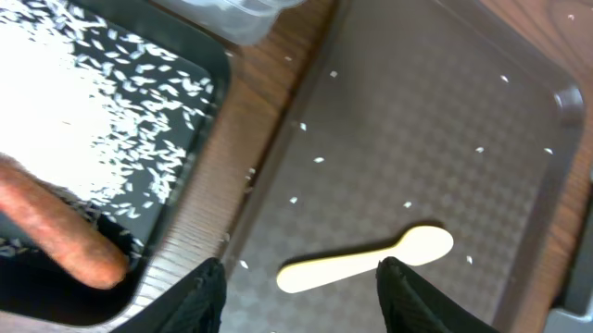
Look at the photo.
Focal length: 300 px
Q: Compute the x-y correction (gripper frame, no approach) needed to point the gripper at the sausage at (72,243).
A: 0.135 m left, 0.048 m down
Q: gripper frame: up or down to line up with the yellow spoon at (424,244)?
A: Down
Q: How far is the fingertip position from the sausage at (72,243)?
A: 0.159 m
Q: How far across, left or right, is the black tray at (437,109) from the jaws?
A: 0.131 m right
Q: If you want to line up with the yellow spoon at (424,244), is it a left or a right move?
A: Right
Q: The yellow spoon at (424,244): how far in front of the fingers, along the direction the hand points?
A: 0.143 m
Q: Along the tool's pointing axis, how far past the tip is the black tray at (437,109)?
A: 0.207 m
